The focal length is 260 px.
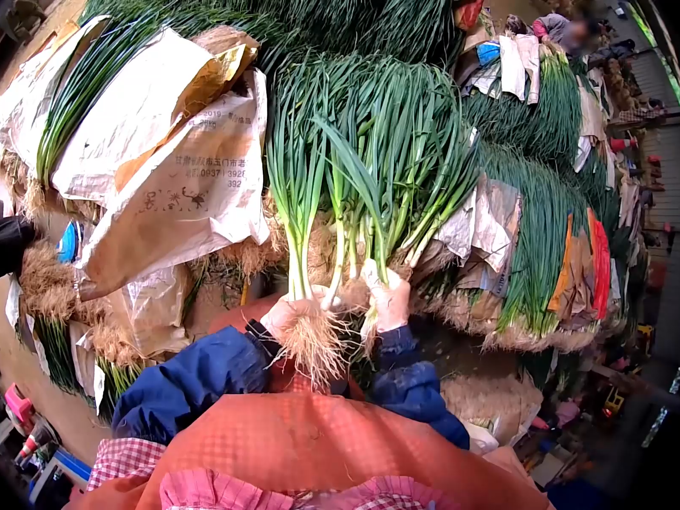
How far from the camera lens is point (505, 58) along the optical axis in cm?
99.6

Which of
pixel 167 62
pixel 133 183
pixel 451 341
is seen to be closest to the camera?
pixel 133 183

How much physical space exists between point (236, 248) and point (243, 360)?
38.2 centimetres

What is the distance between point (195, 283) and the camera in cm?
109.2

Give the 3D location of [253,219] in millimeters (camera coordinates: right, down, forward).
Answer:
(-205, -83, 588)

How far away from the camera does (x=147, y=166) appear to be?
381mm

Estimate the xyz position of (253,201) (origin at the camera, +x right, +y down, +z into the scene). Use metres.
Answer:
(-0.204, -0.125, 0.584)

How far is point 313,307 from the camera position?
0.398 meters

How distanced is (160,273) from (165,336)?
31.3cm

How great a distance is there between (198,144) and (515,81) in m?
1.605

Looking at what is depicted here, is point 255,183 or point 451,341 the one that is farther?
point 451,341

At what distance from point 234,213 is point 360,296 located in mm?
354

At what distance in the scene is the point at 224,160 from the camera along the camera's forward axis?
563 millimetres

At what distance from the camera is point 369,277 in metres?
0.413

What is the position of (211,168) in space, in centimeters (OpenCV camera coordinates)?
(-30.4, -20.2, 53.8)

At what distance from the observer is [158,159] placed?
392 millimetres

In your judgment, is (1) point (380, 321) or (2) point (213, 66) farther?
(2) point (213, 66)

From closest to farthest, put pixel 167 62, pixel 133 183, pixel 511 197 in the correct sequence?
pixel 133 183 → pixel 167 62 → pixel 511 197

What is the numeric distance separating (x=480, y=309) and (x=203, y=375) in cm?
90.7

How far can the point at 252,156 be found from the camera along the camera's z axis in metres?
0.574

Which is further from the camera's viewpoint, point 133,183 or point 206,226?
point 206,226

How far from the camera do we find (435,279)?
856 millimetres

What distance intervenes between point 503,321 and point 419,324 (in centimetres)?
58.2
